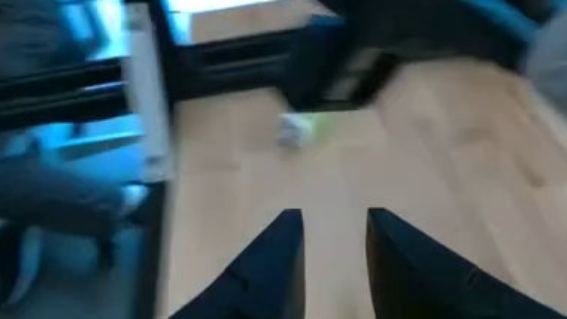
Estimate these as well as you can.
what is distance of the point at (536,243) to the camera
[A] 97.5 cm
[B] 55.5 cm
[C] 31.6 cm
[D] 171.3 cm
[C]
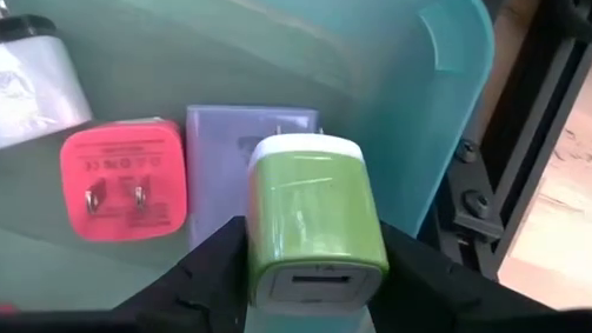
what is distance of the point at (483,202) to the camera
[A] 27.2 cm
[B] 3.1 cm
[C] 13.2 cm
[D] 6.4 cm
[C]
